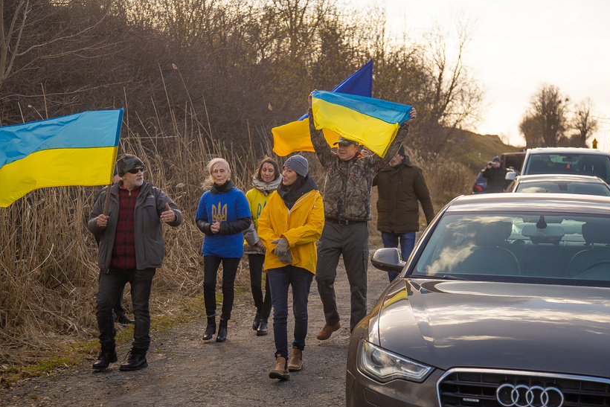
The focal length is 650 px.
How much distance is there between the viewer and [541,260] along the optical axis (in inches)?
167

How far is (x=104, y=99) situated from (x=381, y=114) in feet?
21.5

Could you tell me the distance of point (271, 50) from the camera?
1860 cm

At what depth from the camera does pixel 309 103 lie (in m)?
7.05

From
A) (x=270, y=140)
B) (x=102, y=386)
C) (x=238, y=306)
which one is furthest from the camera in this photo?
(x=270, y=140)

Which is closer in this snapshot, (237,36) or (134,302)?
(134,302)

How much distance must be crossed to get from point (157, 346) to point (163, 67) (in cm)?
823

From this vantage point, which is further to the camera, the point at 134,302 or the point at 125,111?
the point at 125,111

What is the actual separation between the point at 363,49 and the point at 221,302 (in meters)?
15.2

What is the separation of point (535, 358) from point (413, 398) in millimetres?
584

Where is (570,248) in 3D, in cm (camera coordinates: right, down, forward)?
(175, 30, 432)

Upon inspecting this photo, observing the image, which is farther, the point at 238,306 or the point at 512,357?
the point at 238,306

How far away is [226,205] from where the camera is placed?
7.07 meters

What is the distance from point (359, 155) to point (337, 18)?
634 inches

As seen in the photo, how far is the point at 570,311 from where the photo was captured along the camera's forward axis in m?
3.41

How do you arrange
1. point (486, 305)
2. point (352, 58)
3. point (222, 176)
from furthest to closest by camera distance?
1. point (352, 58)
2. point (222, 176)
3. point (486, 305)

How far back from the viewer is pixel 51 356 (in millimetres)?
6288

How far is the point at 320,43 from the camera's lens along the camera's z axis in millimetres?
20808

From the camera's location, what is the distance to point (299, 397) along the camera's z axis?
16.4 ft

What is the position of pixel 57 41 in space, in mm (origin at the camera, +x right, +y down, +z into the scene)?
(-4149, -2720, 10965)

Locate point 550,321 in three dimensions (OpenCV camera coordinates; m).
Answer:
(1.23, 0.59, 3.27)

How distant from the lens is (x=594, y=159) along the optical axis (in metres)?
13.9

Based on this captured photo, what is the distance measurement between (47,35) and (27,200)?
418cm
